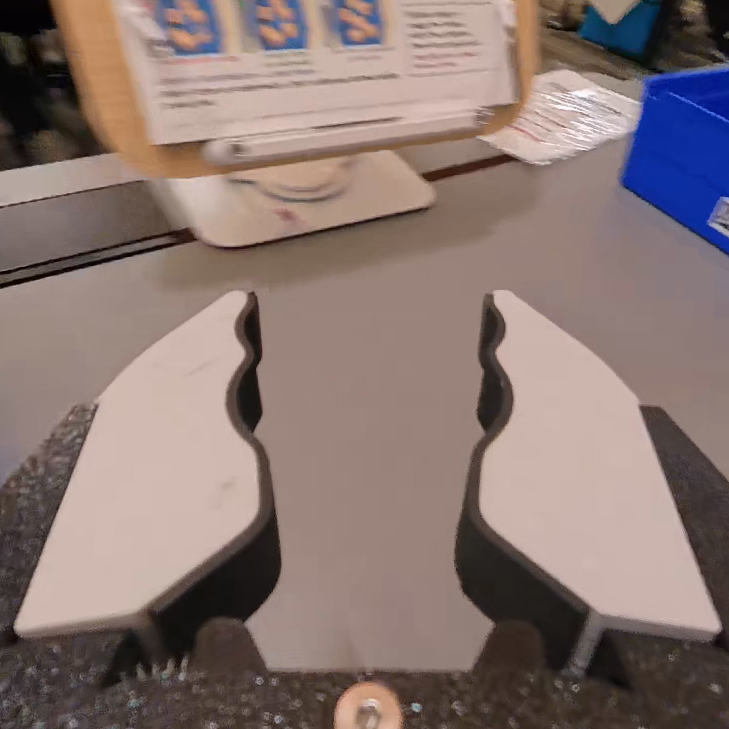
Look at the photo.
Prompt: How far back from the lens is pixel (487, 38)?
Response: 41.5 centimeters

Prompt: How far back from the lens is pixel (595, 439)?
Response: 8.4 centimeters

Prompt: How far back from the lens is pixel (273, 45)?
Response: 35.4 centimeters

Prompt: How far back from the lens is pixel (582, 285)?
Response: 44.9 centimeters

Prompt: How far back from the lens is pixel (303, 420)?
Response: 33.9 centimeters

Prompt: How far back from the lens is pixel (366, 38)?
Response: 37.7 centimeters

